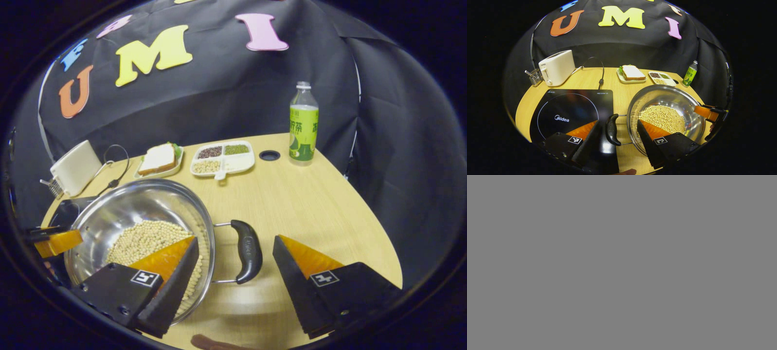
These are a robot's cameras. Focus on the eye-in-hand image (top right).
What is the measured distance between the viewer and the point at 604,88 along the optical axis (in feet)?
1.005

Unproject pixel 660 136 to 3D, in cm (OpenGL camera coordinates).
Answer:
(5.4, -7.4, -7.8)

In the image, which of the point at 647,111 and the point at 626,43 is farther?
the point at 626,43

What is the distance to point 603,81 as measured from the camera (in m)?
0.346

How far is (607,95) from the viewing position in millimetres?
219

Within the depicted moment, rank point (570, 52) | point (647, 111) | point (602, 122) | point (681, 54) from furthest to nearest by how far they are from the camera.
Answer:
point (681, 54)
point (570, 52)
point (647, 111)
point (602, 122)

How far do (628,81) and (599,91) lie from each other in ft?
0.504

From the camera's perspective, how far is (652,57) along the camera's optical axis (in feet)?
1.772

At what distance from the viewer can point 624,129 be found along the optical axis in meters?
0.170

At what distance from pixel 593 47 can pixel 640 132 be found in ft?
2.006

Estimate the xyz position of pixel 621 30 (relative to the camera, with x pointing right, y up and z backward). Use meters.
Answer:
(0.002, 0.480, -0.406)

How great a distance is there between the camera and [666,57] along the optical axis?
52.8 centimetres

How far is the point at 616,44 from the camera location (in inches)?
19.04

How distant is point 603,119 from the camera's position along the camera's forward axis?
0.156m

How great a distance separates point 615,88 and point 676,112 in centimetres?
25.1

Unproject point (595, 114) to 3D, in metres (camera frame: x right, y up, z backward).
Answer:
(-0.062, -0.067, -0.166)

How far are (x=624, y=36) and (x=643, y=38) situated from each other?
0.144 meters

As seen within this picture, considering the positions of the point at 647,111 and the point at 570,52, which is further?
the point at 570,52

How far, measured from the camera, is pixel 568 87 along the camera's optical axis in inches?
11.53

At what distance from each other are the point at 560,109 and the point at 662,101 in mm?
313

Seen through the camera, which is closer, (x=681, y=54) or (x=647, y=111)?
(x=647, y=111)

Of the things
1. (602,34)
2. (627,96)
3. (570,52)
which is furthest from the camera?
(602,34)

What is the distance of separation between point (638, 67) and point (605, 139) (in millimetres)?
596
